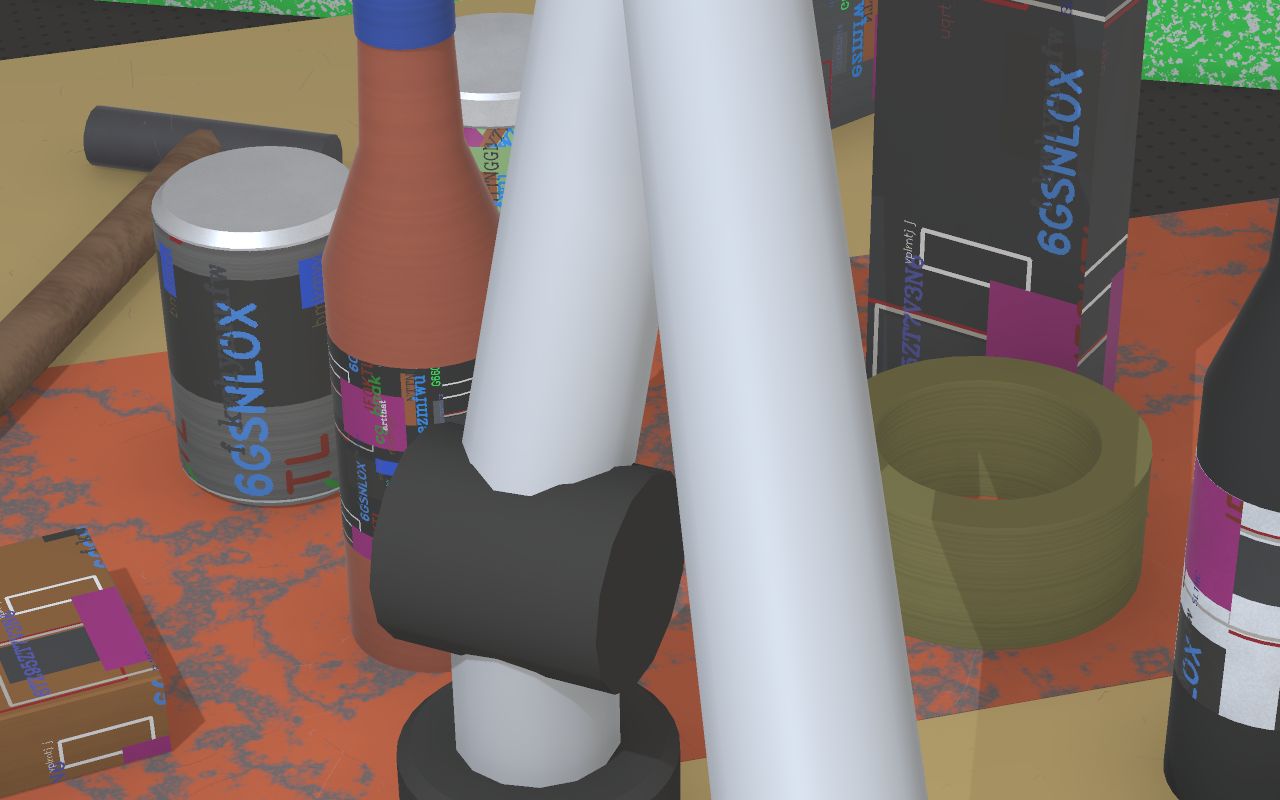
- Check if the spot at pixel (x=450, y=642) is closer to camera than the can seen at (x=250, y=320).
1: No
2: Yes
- 2
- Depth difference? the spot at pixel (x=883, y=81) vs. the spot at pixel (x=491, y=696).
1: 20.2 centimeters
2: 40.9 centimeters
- 1
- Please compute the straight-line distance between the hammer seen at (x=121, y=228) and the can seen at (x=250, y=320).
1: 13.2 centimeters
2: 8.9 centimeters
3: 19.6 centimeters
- 3
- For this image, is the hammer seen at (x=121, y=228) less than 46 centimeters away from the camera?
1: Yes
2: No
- 2
